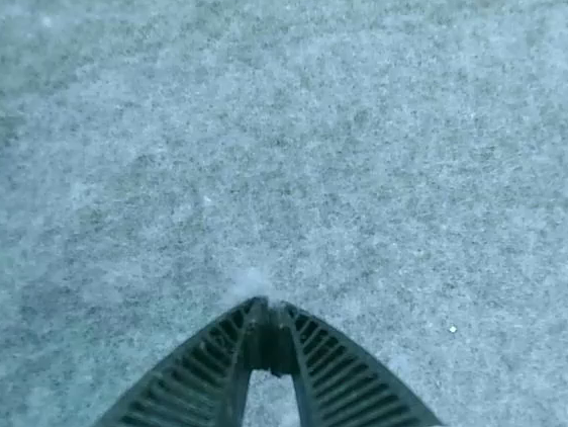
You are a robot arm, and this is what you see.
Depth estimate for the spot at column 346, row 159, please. Around 16.2 cm
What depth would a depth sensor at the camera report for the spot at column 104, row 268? Around 15.2 cm
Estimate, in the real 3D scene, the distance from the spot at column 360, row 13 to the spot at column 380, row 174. Around 6.5 cm
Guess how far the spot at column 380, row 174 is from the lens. Around 16.1 cm
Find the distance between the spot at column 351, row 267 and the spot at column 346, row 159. Around 3.9 cm
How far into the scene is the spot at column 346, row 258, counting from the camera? Around 15.4 cm
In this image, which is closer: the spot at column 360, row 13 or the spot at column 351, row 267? The spot at column 351, row 267
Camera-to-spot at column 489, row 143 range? Around 16.5 cm
